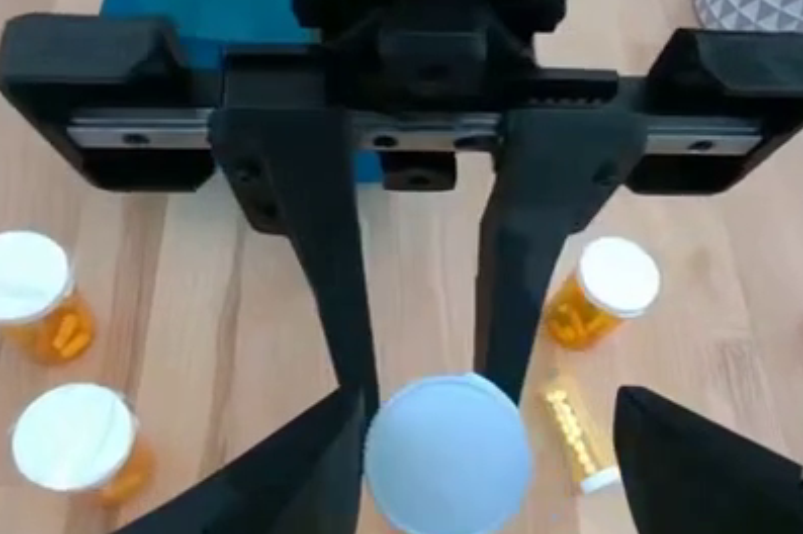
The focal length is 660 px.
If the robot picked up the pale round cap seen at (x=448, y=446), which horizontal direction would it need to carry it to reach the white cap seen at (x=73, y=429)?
left
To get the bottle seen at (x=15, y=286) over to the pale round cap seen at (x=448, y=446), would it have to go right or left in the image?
right
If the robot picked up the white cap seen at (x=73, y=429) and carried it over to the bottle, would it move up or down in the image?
up
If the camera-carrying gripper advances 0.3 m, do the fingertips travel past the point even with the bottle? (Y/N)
Y
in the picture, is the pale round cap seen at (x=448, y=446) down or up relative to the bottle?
down
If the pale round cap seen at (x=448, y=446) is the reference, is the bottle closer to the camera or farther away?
farther
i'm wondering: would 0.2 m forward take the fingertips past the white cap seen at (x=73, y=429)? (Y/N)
Y
